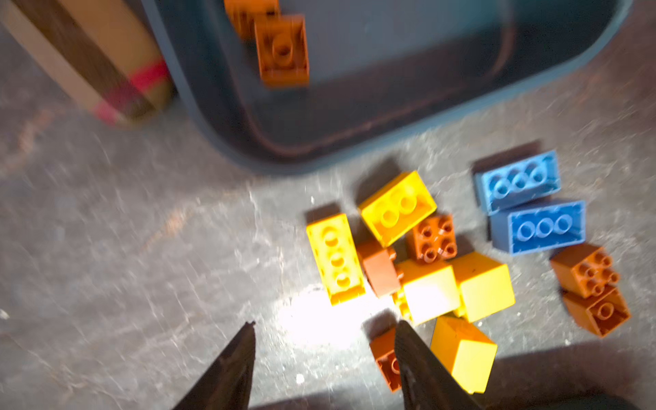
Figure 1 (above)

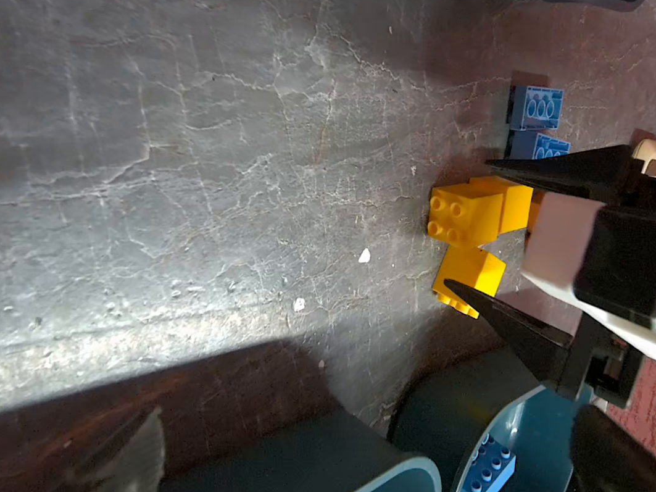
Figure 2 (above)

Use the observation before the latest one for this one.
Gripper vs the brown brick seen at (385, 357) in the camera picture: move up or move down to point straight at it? Down.
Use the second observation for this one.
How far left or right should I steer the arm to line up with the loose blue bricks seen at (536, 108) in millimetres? Right 139 mm.
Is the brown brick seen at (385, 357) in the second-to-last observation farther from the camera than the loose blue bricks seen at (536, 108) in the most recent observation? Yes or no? No.
